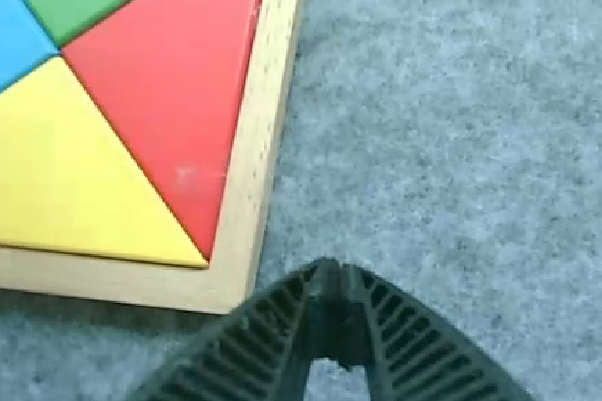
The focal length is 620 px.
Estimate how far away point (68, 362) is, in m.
0.145
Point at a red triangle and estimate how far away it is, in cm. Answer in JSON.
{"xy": [162, 65], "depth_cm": 15.6}
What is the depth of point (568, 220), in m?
0.151
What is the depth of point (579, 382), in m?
0.140
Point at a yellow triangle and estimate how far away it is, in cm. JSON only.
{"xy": [33, 172], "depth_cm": 14.9}
